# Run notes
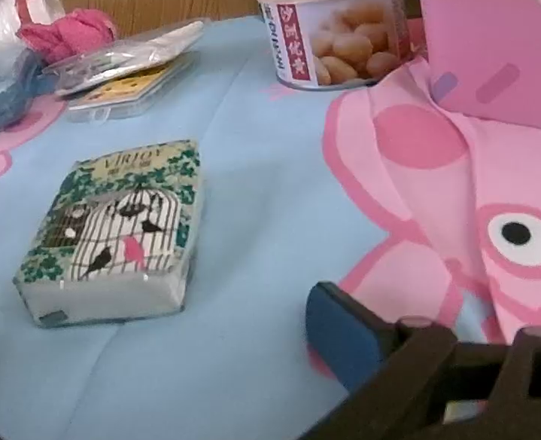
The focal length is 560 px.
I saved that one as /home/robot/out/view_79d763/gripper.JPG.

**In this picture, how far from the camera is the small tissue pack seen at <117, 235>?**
about 15.9 centimetres

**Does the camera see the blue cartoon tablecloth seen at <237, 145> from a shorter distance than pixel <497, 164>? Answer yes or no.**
no

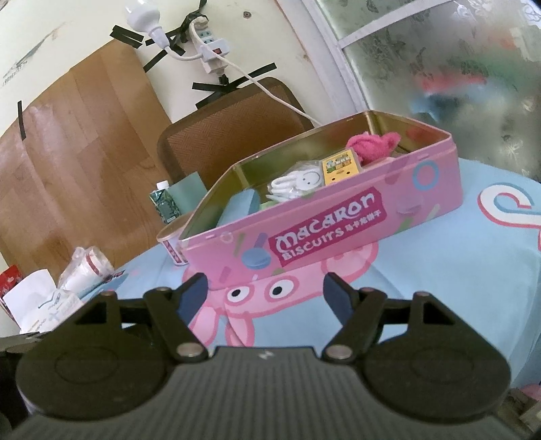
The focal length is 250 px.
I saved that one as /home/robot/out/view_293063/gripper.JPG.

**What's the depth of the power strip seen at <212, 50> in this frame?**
about 39.8 centimetres

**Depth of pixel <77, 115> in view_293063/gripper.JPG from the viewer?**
about 41.4 centimetres

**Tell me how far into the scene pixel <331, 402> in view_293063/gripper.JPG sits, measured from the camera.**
about 3.9 centimetres

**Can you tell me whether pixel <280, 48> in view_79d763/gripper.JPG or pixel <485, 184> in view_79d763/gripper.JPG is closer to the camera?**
pixel <485, 184> in view_79d763/gripper.JPG

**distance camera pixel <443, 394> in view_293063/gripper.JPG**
about 3.3 centimetres

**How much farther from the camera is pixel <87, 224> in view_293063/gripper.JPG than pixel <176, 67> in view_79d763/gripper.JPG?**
16.2 centimetres

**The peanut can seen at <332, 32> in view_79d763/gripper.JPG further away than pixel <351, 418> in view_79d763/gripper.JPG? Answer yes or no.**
yes

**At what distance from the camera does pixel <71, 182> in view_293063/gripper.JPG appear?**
about 47.2 centimetres

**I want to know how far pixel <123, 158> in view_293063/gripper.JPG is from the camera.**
about 47.4 centimetres

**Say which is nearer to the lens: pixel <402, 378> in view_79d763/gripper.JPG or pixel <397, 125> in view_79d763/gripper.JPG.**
pixel <402, 378> in view_79d763/gripper.JPG

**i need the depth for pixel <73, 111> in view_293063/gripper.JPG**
about 40.7 centimetres

